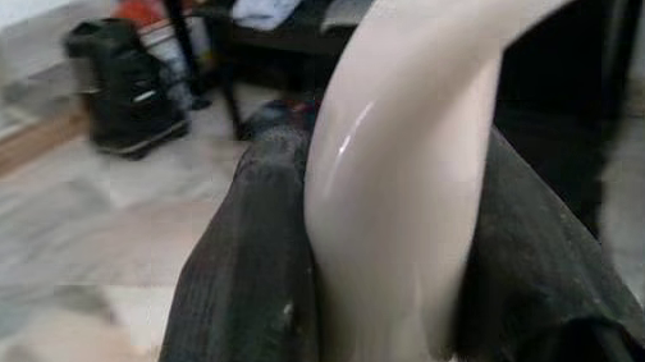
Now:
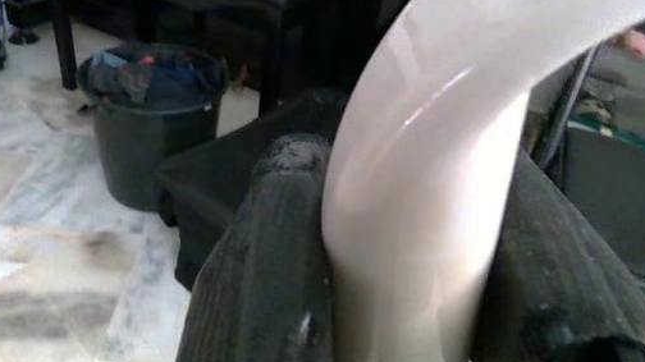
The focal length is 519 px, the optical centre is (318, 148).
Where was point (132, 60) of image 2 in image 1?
[287, 110]
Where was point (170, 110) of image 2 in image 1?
hidden
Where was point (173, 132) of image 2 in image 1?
hidden
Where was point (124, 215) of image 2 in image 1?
hidden
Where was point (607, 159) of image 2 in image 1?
out of view
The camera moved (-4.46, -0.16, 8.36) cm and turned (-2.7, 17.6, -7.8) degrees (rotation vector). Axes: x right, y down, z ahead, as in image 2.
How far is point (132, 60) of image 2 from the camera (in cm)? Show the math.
Match in image 1: (287, 110)
Lens distortion: small
With the camera's turn undone = (287, 110) rotated by (2.7, -17.6, 7.8) degrees = (126, 66)
Shift in x = 126 - 132 = -6 px, too small to triangulate
Estimated depth ~ 99.7 cm
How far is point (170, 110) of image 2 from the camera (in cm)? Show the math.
Match in image 1: hidden, so can't triangulate
Estimated depth ~ 91.1 cm
